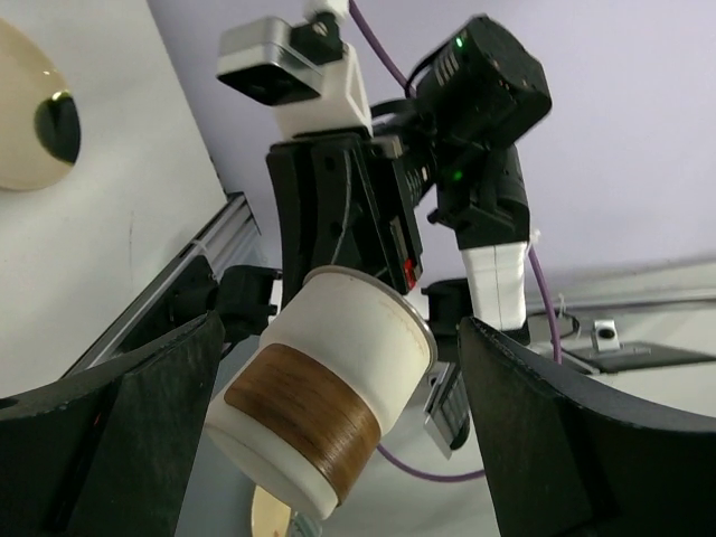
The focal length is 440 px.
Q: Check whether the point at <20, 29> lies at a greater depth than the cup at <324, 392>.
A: Yes.
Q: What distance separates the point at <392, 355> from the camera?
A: The point at <392, 355> is at a depth of 17.8 centimetres.
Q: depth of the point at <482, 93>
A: Measured from the camera, the point at <482, 93> is 24.6 centimetres away.
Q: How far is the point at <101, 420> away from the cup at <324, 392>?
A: The vector from the point at <101, 420> to the cup at <324, 392> has a length of 8.8 centimetres.
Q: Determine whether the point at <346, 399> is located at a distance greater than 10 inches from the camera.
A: No.
